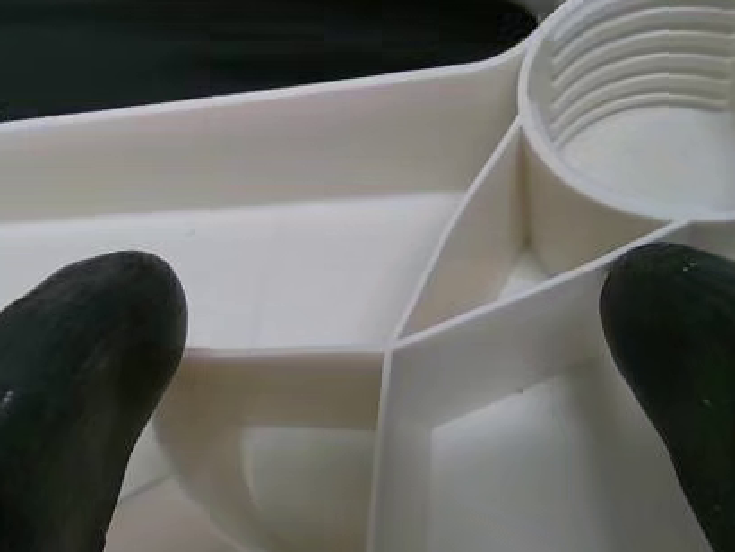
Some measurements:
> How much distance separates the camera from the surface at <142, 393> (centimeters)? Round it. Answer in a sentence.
The z-distance from the camera to the surface at <142, 393> is 9 centimeters.
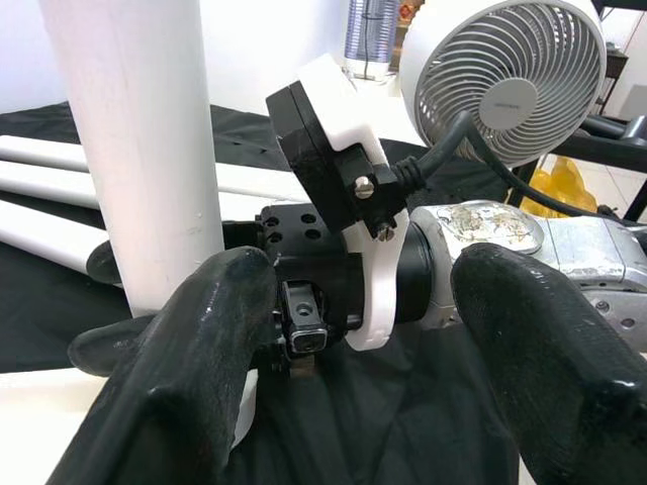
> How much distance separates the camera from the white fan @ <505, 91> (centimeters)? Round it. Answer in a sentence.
The z-distance from the camera to the white fan @ <505, 91> is 52 centimeters.
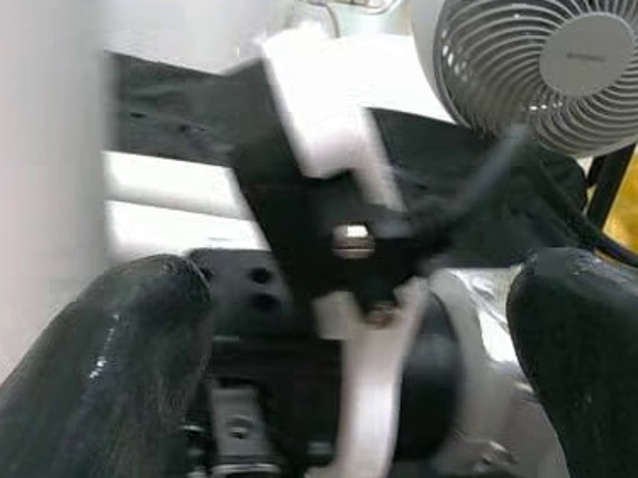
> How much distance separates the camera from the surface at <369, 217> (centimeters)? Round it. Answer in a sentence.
The z-distance from the camera to the surface at <369, 217> is 13 centimeters.
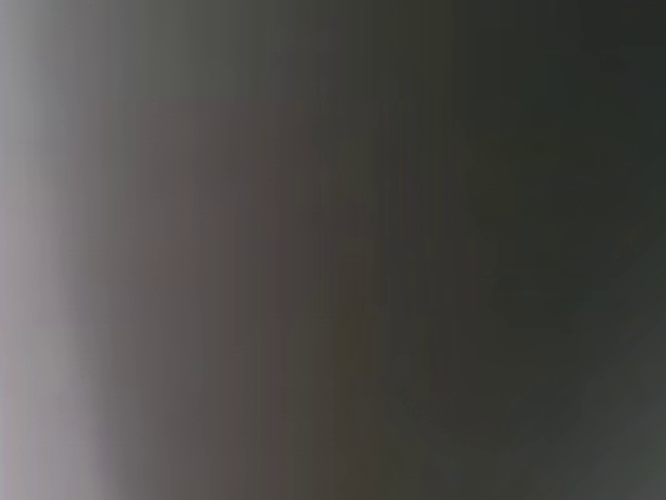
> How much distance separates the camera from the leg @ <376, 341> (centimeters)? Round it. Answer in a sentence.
The z-distance from the camera to the leg @ <376, 341> is 5 centimeters.
